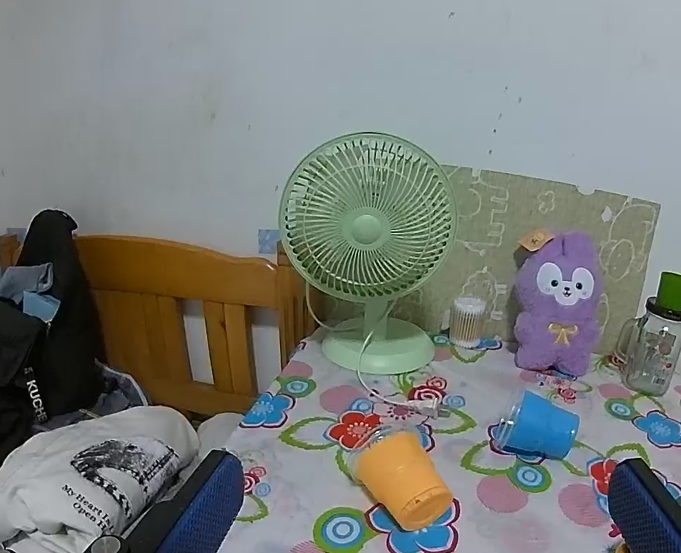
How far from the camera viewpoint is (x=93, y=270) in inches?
34.65

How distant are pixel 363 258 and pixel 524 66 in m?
0.41

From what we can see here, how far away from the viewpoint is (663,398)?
513 millimetres

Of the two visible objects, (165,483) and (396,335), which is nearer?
(165,483)

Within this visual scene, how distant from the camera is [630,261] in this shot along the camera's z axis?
0.62 meters

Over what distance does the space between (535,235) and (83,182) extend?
0.95 m

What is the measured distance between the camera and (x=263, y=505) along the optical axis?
1.198 ft

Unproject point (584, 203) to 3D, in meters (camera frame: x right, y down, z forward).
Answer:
(0.386, -0.127, 0.625)

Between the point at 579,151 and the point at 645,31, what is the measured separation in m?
0.26

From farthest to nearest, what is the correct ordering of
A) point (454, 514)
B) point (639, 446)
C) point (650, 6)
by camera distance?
point (650, 6)
point (639, 446)
point (454, 514)

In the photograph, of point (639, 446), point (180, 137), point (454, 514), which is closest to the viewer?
point (454, 514)

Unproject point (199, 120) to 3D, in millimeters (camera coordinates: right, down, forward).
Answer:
(-275, -296, 767)

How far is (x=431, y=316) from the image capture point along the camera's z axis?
747mm

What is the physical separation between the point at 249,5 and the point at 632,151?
0.71 metres

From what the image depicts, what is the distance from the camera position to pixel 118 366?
946 mm

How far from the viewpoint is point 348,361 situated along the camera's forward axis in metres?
0.63

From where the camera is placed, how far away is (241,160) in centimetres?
76.5

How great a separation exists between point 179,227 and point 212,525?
2.683 feet

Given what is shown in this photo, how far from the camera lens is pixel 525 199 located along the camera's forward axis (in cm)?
65.3

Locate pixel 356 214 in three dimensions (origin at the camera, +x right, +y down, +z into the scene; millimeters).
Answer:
(18, -72, 508)

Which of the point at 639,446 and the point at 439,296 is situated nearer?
the point at 639,446

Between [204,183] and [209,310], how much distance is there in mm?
239

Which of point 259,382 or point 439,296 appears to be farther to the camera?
point 259,382
